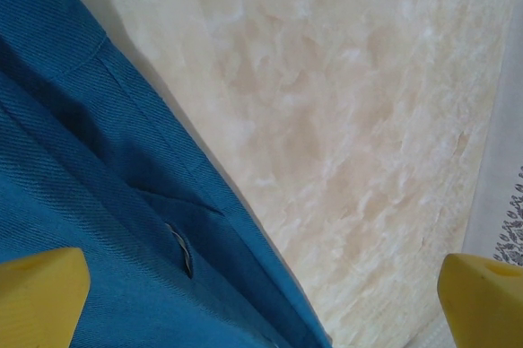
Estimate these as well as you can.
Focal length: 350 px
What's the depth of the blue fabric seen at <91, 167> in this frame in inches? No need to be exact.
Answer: 6 inches
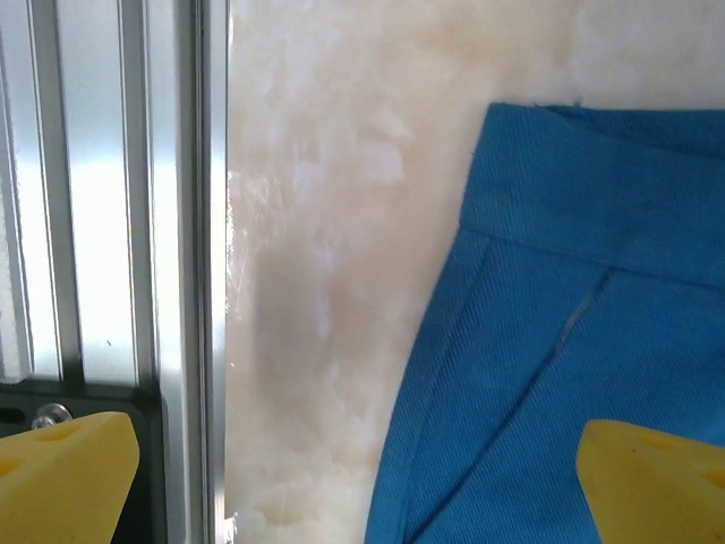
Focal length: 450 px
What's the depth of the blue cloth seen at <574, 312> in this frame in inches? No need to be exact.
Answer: 6 inches
